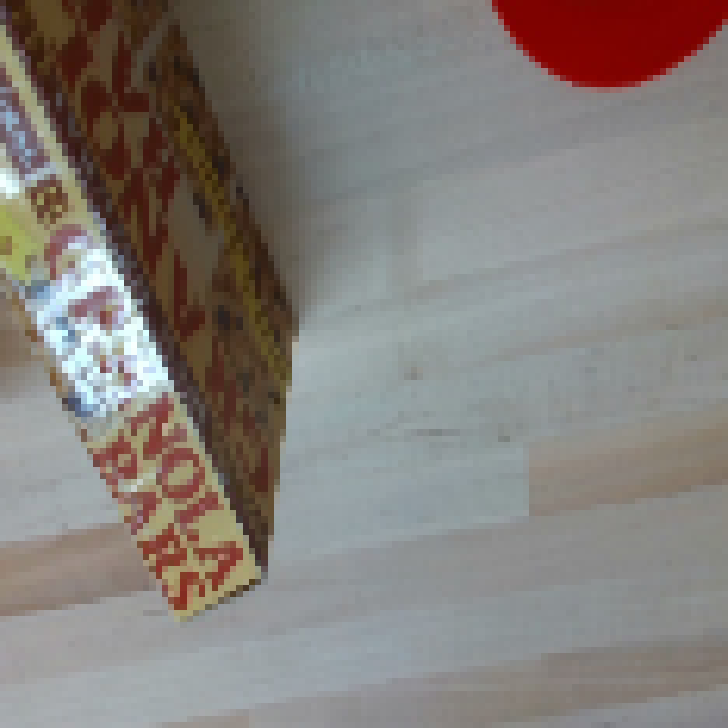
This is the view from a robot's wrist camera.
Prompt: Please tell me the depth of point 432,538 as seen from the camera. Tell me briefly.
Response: Point 432,538 lies at roughly 0.419 m from the camera.

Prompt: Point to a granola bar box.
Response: 133,308

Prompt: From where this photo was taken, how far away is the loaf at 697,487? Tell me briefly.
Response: I don't see the loaf anywhere in the frame.

